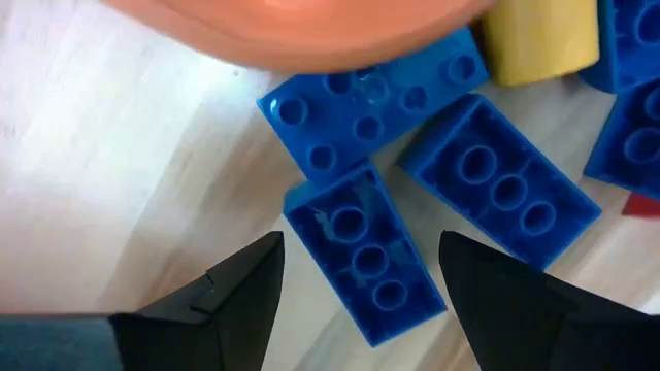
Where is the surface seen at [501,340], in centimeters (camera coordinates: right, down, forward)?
(3.8, 3.4, 7.4)

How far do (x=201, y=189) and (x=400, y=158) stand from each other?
0.07m

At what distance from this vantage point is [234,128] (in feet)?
0.37

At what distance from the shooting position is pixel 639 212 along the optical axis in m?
0.14

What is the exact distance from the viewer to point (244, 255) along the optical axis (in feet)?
0.28

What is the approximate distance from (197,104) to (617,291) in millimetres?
200

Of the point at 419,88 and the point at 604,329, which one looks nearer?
the point at 604,329

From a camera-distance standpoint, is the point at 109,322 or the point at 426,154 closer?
the point at 109,322

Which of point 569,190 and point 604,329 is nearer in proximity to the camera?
point 604,329

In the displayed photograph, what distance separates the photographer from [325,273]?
0.349 feet

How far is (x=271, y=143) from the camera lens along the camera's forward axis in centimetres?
11.6

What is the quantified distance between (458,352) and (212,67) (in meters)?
0.16

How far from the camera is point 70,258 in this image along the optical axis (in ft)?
0.40

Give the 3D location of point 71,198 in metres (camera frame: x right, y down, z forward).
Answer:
(-0.091, 0.003, 0.115)

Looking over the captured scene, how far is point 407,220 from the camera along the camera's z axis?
131 mm

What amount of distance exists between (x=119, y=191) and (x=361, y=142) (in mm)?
87

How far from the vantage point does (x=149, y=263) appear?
12.6 cm

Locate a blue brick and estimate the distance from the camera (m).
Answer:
(367, 257), 0.112 m
